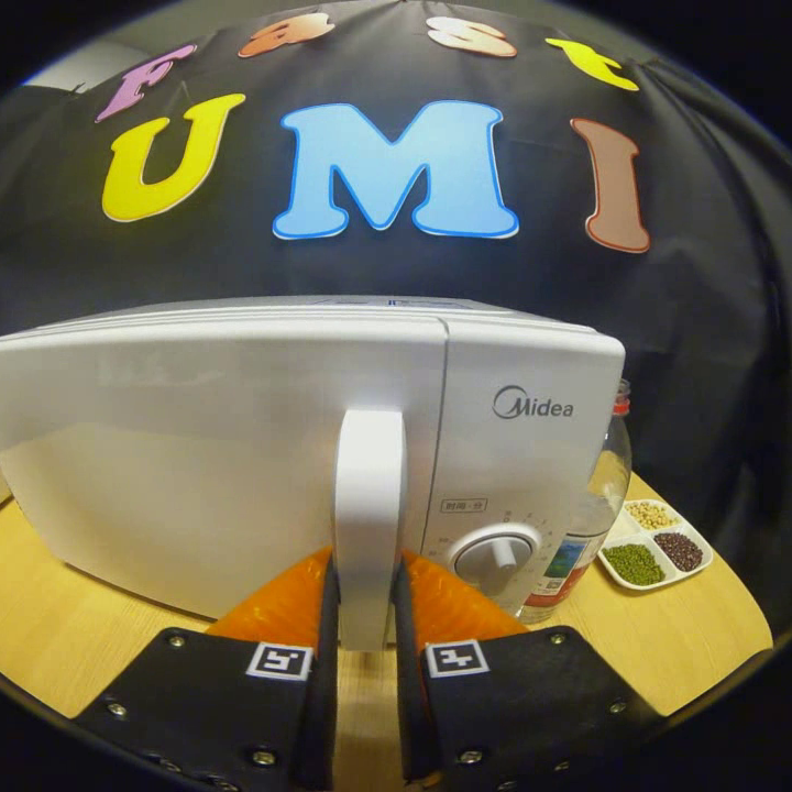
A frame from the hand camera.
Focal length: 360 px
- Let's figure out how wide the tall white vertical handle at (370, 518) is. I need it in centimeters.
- 1.9cm, roughly.
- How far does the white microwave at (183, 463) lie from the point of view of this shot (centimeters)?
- 12.6cm.
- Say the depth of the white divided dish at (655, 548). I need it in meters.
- Maybe 0.244m.
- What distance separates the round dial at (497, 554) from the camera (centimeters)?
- Roughly 12.8cm from the viewpoint.
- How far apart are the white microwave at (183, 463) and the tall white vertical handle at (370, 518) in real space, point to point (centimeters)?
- Best guess: 7.8cm.
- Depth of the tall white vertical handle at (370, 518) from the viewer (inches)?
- That's 3.9in.
